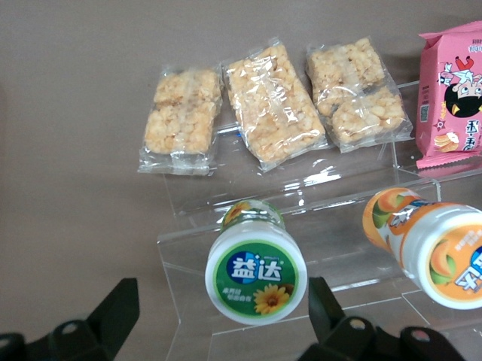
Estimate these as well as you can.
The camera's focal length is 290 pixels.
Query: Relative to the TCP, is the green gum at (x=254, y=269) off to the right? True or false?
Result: True.
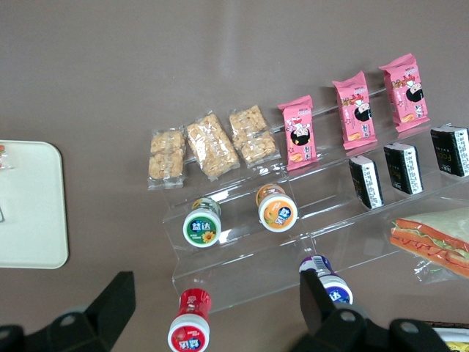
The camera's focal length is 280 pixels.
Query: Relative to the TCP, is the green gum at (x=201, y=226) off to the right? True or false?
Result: False.
